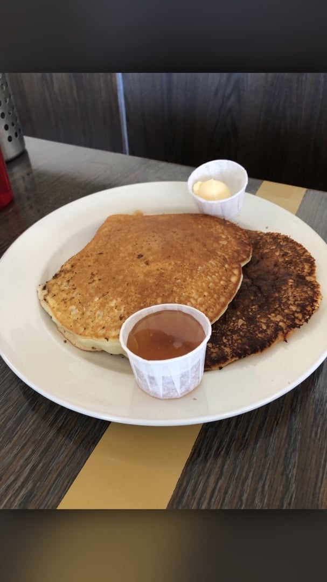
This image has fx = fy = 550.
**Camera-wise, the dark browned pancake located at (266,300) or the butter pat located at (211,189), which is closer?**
The dark browned pancake

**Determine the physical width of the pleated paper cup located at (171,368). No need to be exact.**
Approx. 6 cm

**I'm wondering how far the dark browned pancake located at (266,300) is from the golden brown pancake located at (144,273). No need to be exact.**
Approx. 10 cm

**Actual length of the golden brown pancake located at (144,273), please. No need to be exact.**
Approx. 17 cm

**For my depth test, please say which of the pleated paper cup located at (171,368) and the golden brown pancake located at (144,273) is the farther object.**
The golden brown pancake

